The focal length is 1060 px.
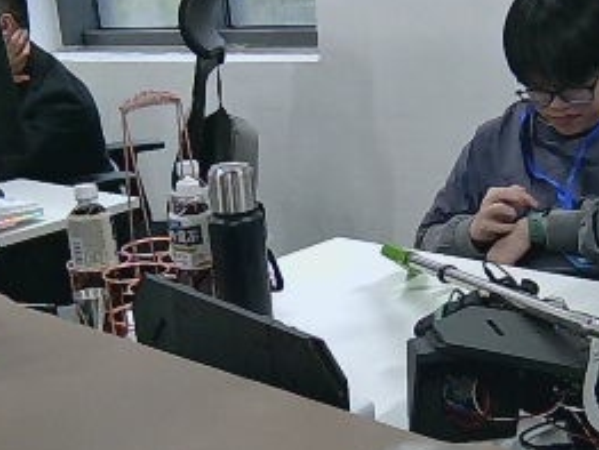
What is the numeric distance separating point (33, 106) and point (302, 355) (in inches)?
71.17

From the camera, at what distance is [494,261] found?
5.935ft

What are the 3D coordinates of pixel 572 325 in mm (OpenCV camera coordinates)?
(255, 94, 975)

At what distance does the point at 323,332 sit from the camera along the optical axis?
1.431 meters

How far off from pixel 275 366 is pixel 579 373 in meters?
0.294

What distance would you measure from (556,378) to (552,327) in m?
0.050

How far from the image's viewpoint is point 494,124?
2.007 m

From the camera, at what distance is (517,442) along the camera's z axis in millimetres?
1049

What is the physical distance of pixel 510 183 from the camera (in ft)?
6.341

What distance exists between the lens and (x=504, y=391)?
3.398 feet

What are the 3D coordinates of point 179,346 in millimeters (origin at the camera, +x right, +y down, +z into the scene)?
(-134, 135, 1176)

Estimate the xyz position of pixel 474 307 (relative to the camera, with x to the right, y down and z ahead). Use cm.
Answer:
(18.3, 8.6, 109.6)

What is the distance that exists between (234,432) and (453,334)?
254 mm

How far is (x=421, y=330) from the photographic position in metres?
1.217

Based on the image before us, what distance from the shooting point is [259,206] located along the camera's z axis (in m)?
1.351

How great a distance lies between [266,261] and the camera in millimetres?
1360
